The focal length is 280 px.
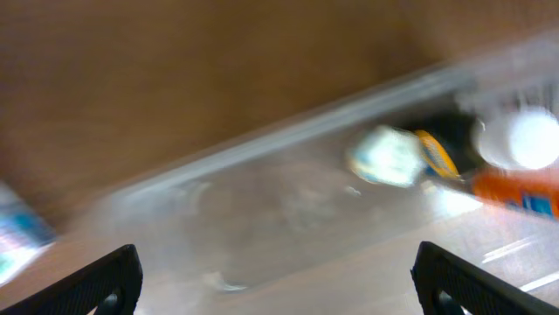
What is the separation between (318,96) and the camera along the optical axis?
0.25 m

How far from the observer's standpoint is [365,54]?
0.833ft

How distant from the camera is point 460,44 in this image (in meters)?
0.26

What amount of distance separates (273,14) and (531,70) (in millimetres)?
243

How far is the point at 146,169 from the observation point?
0.25m

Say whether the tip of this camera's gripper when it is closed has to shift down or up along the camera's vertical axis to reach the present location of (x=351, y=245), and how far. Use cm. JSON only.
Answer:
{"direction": "down", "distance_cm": 4.5}

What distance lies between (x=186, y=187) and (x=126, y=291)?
168 millimetres

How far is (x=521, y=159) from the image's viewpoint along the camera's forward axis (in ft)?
0.48

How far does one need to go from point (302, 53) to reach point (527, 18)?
21.1cm

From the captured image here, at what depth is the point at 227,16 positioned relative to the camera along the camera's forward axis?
248 millimetres

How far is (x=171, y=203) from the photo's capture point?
24.9 cm

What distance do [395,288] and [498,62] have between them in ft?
0.75

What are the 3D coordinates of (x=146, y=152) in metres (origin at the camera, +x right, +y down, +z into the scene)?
(-0.118, -0.005, 0.247)

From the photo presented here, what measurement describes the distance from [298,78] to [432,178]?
153mm

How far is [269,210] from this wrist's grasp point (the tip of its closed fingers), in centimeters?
15.8

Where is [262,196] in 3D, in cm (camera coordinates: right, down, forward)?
(-1.6, 3.4, 25.2)

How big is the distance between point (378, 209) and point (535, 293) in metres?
0.17

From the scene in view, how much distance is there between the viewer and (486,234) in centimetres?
26.3

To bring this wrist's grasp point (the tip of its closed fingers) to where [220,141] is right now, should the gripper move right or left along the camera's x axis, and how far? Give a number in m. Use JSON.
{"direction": "left", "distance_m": 0.052}

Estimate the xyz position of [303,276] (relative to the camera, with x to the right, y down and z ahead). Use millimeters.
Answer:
(20, 107, 256)

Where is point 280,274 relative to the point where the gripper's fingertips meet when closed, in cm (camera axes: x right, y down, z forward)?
(0.1, 7.0, 16.0)

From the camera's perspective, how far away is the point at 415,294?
262 mm
